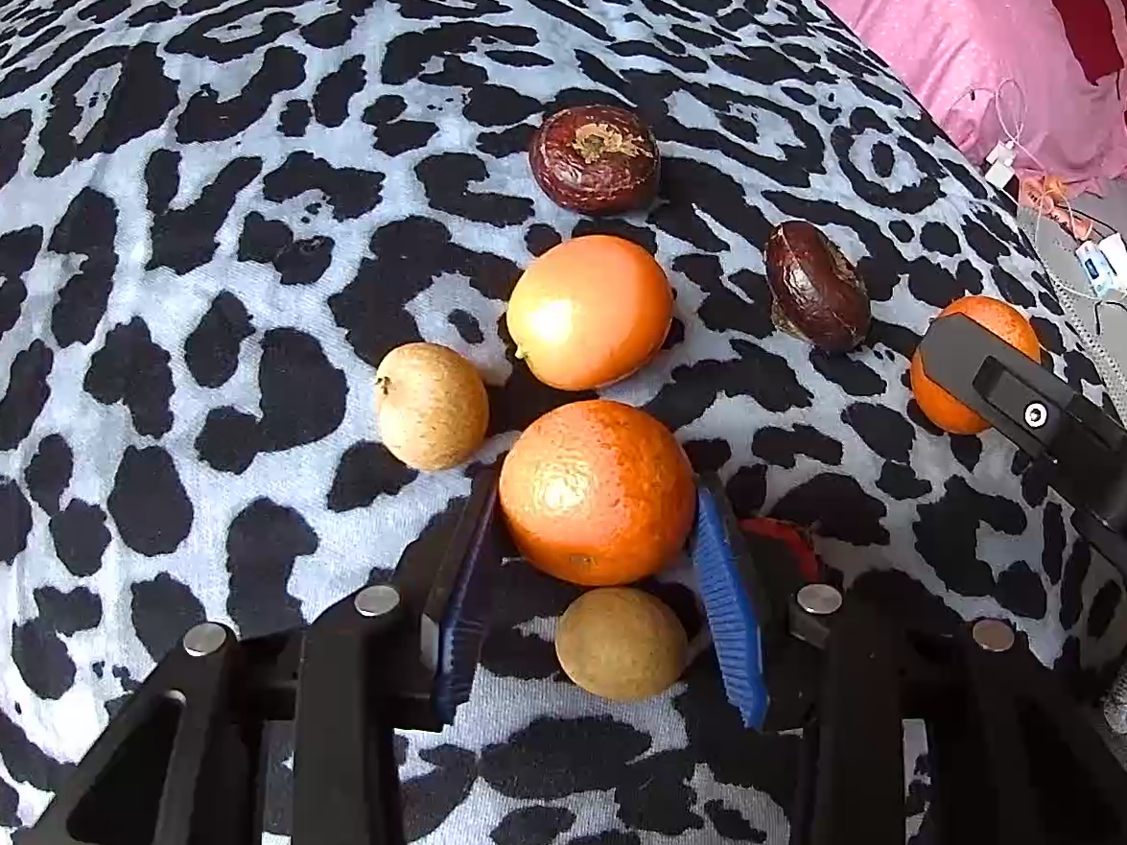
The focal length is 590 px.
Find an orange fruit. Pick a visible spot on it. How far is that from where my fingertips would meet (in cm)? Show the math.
Where the fingertips would meet: at (592, 496), depth ≈ 13.1 cm
Orange fruit: at (597, 485), depth ≈ 10.3 cm
Forward = object depth - fingertip depth = 10.3 - 13.1 = -2.8 cm
Right of the fingertips ≈ 0.1 cm
Down from the fingertips ≈ -0.9 cm
Distance = √(forward² + right² + down²) = √((-2.8)² + 0.1² + (-0.9)²) = 2.9 cm
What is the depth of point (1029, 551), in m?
0.159
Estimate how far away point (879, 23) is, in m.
0.926
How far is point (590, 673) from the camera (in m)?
0.104
